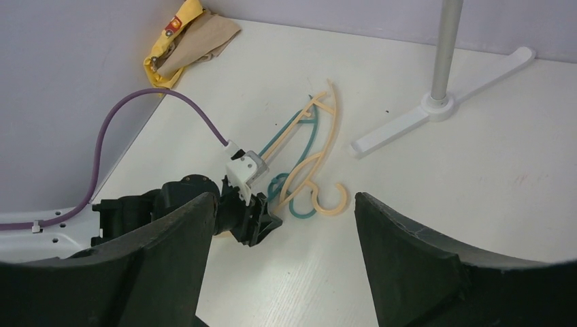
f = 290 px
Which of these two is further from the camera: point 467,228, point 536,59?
point 536,59
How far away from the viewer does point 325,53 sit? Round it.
71 cm
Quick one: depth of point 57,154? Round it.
73 cm
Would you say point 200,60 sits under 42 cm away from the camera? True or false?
false
